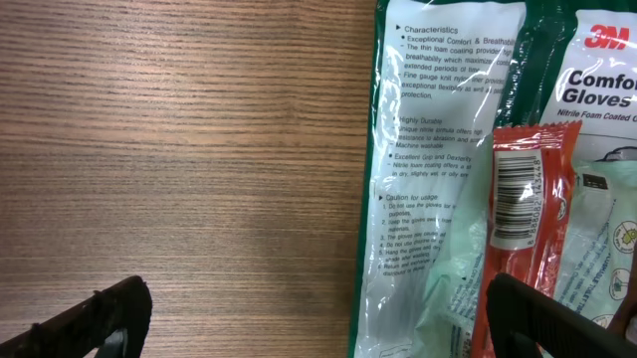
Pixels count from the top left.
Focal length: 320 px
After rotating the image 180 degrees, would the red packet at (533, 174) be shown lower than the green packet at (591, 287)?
Yes.
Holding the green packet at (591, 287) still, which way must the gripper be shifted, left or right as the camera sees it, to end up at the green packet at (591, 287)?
Right.
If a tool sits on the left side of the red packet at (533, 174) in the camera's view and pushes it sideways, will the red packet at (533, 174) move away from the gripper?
Yes.
